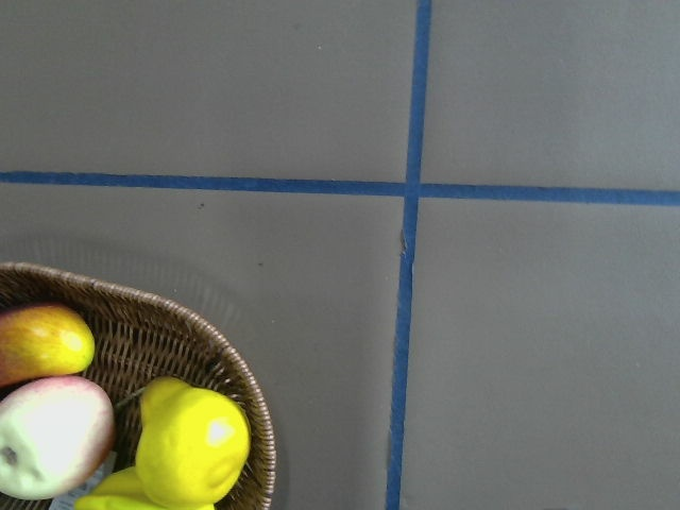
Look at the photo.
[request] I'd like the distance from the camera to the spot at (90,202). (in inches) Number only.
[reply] 15
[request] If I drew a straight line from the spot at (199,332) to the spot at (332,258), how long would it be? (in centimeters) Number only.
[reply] 11
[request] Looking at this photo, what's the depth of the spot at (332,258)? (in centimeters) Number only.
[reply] 36
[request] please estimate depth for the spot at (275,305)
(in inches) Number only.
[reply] 15
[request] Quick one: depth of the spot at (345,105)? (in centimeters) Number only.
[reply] 35
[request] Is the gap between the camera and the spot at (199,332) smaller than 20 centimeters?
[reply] No
